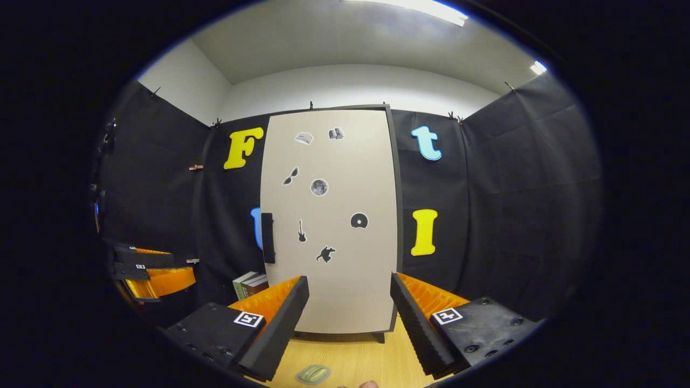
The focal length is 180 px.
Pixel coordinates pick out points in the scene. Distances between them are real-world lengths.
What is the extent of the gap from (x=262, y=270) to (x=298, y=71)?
1.599 meters

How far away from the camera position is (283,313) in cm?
8.1

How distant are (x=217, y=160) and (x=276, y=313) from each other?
41.56 inches

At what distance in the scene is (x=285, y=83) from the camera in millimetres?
943

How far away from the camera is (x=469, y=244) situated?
663mm

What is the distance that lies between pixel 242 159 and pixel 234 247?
0.544 meters

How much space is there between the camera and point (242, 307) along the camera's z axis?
0.075 metres

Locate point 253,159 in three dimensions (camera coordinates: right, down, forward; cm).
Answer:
(-49.1, -23.4, 80.1)

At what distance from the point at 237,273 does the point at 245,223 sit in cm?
35.6

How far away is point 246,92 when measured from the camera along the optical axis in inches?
33.19

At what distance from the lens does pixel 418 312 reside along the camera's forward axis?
0.253ft

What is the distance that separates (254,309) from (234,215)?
2.863 ft

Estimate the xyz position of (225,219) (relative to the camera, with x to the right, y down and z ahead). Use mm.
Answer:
(-654, 128, 760)

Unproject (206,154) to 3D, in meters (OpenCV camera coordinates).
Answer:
(-0.847, -0.302, 0.758)

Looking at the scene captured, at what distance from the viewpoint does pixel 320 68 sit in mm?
1028

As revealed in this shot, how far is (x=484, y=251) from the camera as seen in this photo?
0.546 m

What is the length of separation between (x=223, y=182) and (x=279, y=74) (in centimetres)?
100.3

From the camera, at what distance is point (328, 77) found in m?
1.058
